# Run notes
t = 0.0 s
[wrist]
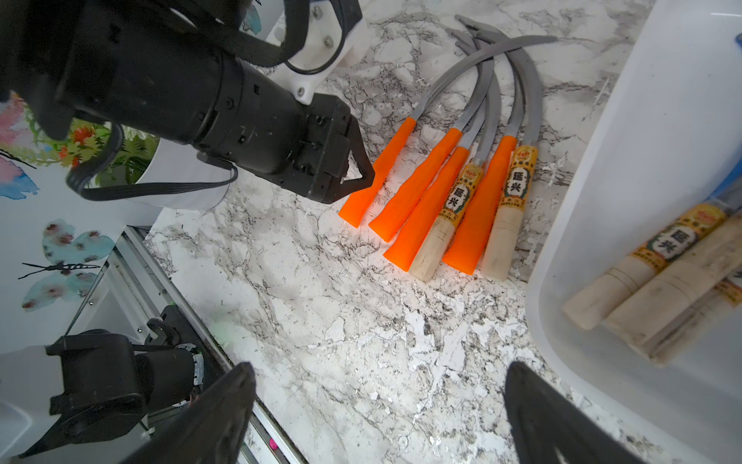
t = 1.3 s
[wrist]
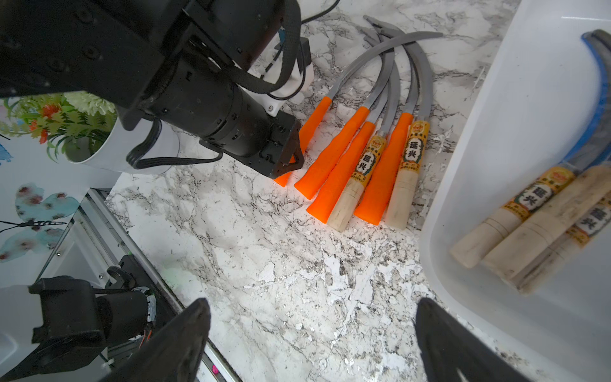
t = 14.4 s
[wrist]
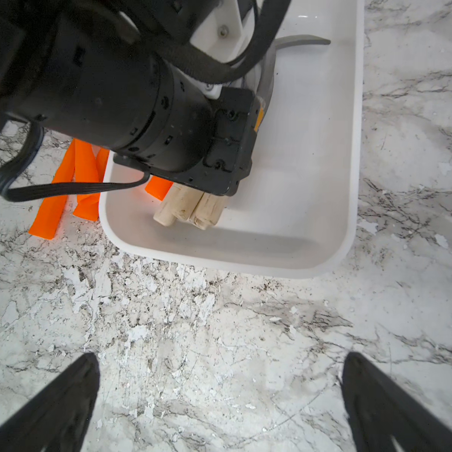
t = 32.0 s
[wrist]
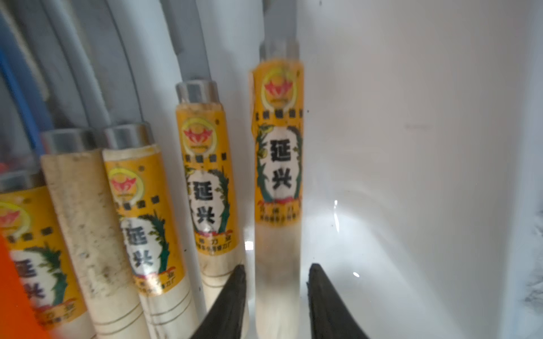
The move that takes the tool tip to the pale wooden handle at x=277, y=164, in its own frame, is 0.1 inches right, 2.1 inches up and 0.4 inches forward.
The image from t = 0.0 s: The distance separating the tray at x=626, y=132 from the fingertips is 12.4 inches.
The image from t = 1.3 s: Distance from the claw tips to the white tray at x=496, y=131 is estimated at 11.6 inches.
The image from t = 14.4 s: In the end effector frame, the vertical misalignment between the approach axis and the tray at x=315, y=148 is 1.0 inches up.
